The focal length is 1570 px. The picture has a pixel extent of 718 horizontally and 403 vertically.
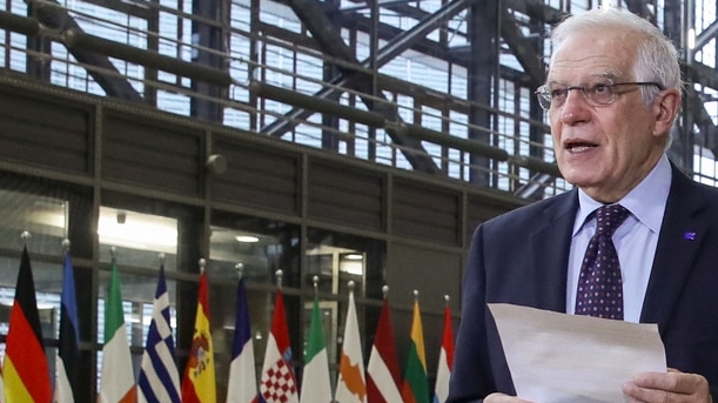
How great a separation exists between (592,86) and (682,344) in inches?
16.4

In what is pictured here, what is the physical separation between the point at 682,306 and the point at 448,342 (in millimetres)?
11506

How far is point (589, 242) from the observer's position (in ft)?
7.89

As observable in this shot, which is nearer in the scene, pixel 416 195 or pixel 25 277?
pixel 25 277

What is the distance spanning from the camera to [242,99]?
41.9ft

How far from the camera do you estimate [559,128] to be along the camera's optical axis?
7.87ft

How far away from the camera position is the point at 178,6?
1254 centimetres

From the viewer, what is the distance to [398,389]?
42.7ft

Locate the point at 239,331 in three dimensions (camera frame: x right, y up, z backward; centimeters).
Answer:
(-89, -97, -1166)

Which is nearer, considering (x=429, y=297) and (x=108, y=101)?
(x=108, y=101)

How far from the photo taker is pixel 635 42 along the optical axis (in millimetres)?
2423

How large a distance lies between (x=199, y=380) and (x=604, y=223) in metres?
9.07

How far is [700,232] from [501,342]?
0.34m

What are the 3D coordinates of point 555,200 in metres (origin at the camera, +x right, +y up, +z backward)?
(0.32, 0.00, -2.54)

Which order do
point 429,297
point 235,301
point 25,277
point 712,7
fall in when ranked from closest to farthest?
1. point 25,277
2. point 235,301
3. point 429,297
4. point 712,7

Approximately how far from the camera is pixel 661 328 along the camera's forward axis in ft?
7.51

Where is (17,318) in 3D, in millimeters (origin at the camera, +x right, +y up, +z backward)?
(-2194, -754, -10047)

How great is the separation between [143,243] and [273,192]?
1.55 m

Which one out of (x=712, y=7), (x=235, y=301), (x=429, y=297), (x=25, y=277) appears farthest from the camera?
(x=712, y=7)

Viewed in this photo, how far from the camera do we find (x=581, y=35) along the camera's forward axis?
7.99 feet

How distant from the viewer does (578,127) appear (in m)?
2.39

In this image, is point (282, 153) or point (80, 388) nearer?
point (80, 388)

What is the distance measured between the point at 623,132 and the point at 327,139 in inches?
443
